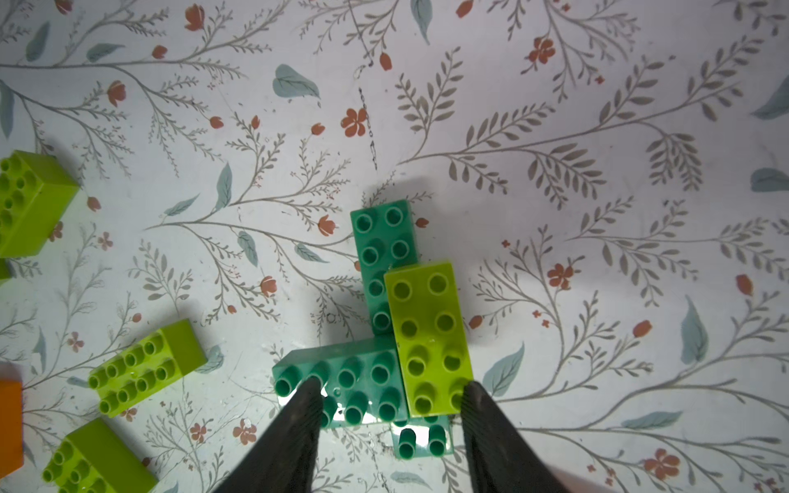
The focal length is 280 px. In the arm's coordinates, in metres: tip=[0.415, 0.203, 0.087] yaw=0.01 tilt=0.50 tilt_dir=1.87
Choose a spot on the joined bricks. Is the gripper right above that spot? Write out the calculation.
Joined bricks: at (427, 337)
Going straight down, the gripper lands at: (402, 364)
Gap right in the image ~ 0.011 m
Gap up in the image ~ 0.012 m
Image right, in the arm's axes = (cos(yaw), sin(yaw)) = (cos(0.01), sin(0.01)) = (1.000, 0.010)
Image up, in the arm's axes = (-sin(yaw), cos(yaw)) = (-0.010, 1.000)
Move = gap right * image right + gap up * image up = 0.011 * (1.000, 0.010) + 0.012 * (-0.010, 1.000) = (0.011, 0.012) m
New position = tip + move = (0.415, 0.203) + (0.011, 0.012) = (0.426, 0.215) m
Distance to move = sqrt(0.011**2 + 0.012**2) = 0.016 m
Lined up (within 0.02 m)? 0.016 < 0.02, so yes
